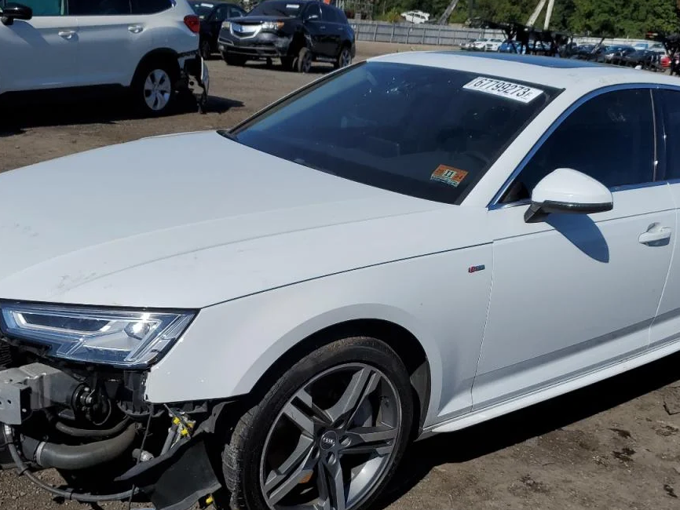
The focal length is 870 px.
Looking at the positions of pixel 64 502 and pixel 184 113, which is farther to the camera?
pixel 184 113

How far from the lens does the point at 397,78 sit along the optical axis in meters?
4.24

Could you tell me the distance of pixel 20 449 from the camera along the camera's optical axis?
2.77m

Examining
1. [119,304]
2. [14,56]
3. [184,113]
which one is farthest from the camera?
[184,113]

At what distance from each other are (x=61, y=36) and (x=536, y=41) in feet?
74.2

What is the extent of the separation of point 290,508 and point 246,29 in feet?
59.4

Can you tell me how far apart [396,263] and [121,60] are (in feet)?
28.9

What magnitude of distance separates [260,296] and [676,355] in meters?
3.60

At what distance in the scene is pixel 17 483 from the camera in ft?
10.8

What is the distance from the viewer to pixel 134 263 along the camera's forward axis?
8.75ft

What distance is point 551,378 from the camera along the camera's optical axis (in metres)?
3.70

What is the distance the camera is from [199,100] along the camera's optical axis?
12.5 metres

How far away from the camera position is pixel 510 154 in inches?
136

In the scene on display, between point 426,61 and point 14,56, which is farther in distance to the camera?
point 14,56

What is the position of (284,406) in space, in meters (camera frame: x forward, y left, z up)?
(2.78, 0.18, -0.48)

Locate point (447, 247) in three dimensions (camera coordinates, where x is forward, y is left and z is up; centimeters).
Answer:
(310, -38, 3)

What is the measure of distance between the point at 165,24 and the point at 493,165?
8.81m

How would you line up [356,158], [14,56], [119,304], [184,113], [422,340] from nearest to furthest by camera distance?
[119,304]
[422,340]
[356,158]
[14,56]
[184,113]

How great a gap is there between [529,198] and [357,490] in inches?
51.8

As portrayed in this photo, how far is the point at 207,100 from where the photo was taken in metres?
13.5

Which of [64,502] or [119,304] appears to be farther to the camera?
[64,502]

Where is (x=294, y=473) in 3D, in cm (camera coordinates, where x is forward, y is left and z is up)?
(295, 16, -74)

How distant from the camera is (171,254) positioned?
2709 millimetres
